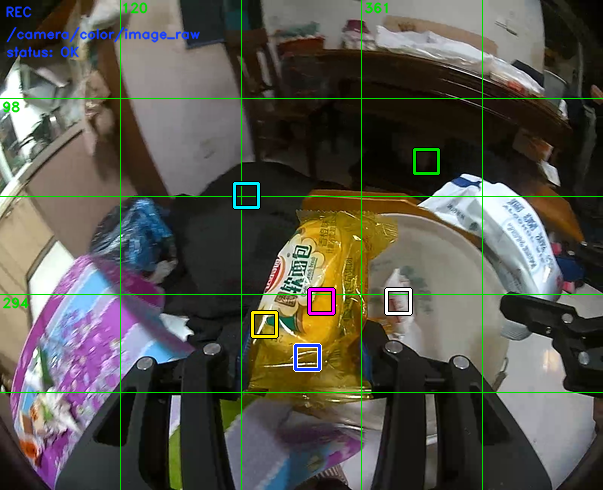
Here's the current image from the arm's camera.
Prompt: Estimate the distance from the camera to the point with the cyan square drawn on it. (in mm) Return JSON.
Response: {"result_mm": 1028}

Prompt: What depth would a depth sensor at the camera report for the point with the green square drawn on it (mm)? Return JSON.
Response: {"result_mm": 933}

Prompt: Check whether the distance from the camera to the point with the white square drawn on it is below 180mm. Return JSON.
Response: {"result": false}

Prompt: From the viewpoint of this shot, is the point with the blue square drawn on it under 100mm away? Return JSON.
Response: {"result": true}

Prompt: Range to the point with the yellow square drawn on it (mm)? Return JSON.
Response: {"result_mm": 93}

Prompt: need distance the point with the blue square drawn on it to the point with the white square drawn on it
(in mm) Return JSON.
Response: {"result_mm": 318}

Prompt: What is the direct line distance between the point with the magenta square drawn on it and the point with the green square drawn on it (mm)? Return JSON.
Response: {"result_mm": 1101}

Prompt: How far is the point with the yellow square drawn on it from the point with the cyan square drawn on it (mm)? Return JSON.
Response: {"result_mm": 1006}

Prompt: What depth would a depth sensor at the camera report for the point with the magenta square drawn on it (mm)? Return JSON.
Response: {"result_mm": 96}

